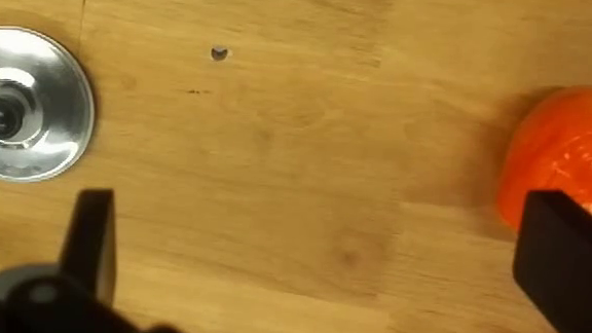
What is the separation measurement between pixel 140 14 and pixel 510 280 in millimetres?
273

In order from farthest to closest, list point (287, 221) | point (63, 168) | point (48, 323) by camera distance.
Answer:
point (287, 221)
point (63, 168)
point (48, 323)

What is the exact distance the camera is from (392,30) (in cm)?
42.0

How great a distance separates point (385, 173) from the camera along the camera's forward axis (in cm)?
45.3

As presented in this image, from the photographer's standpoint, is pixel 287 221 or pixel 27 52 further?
pixel 287 221

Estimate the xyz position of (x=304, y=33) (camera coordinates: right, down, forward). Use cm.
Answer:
(0.4, -7.4, 41.8)

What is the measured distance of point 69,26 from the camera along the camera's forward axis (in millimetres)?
410

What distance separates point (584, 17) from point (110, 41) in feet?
0.838

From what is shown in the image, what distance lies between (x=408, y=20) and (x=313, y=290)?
6.96 inches

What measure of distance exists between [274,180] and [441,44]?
0.398 ft

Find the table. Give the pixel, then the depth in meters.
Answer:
(266, 151), 0.445 meters

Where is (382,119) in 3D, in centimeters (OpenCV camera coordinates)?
(4.8, -2.7, 44.0)

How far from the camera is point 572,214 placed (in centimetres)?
15.5

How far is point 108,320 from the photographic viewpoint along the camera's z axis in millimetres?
106

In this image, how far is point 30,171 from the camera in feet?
1.414

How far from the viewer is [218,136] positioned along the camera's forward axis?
44.0 centimetres

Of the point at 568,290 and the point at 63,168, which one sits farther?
the point at 63,168

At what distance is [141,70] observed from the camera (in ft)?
1.384
